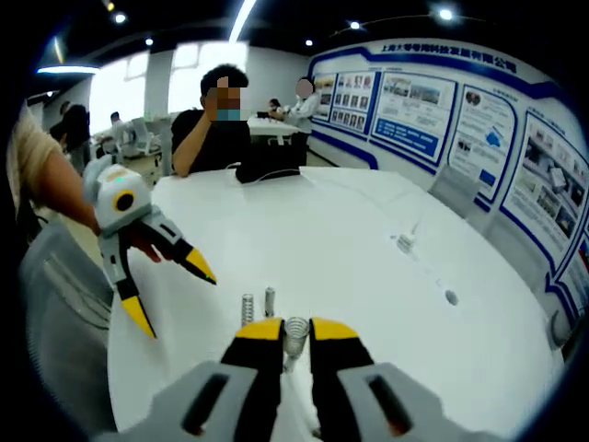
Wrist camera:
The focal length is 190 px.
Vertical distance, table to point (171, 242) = 9.2 cm.
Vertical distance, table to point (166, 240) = 9.4 cm.
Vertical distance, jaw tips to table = 11.8 cm.
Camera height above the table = 23.9 cm.
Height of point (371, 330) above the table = 0.0 cm.
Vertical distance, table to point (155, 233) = 10.1 cm.
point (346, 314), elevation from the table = 0.0 cm.
